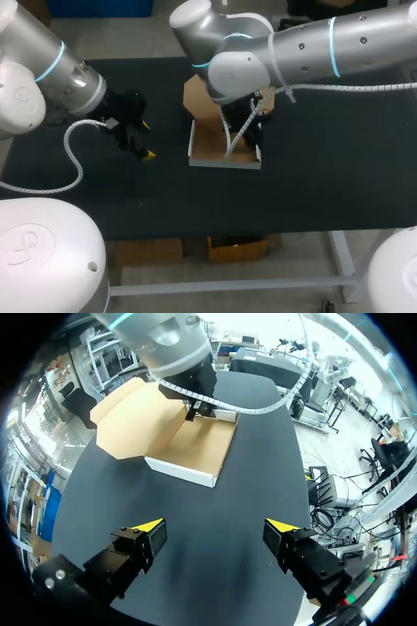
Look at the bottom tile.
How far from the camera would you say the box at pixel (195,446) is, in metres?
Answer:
Along the camera's viewing axis, the box at pixel (195,446) is 0.306 metres out.
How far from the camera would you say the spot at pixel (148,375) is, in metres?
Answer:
Along the camera's viewing axis, the spot at pixel (148,375) is 2.308 metres out.
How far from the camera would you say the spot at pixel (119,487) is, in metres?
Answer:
Along the camera's viewing axis, the spot at pixel (119,487) is 0.256 metres out.
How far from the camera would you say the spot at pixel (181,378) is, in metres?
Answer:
Along the camera's viewing axis, the spot at pixel (181,378) is 0.169 metres out.
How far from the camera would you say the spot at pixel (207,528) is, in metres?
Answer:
Along the camera's viewing axis, the spot at pixel (207,528) is 0.218 metres out.
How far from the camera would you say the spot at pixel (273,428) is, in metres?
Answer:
Along the camera's viewing axis, the spot at pixel (273,428) is 0.343 metres out.
